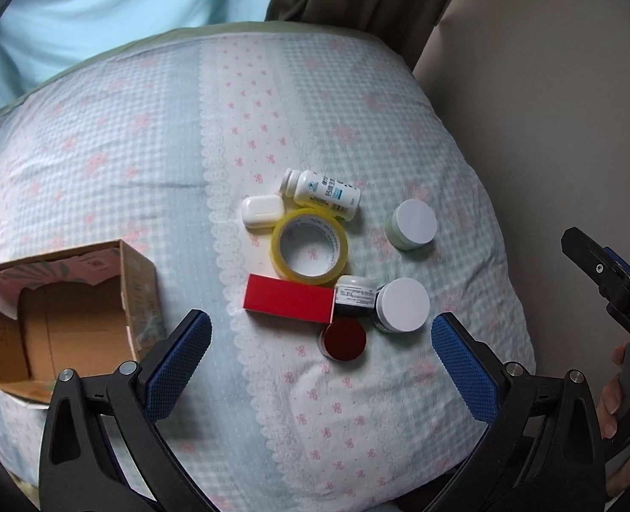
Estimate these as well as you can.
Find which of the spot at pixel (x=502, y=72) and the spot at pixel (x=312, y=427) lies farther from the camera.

the spot at pixel (x=502, y=72)

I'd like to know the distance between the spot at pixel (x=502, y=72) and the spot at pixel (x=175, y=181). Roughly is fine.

76cm

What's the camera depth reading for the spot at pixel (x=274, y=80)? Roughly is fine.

41cm

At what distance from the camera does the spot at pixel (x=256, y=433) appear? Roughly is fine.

27cm

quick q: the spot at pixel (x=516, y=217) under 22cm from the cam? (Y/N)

N

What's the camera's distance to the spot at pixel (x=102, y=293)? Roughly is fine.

27cm

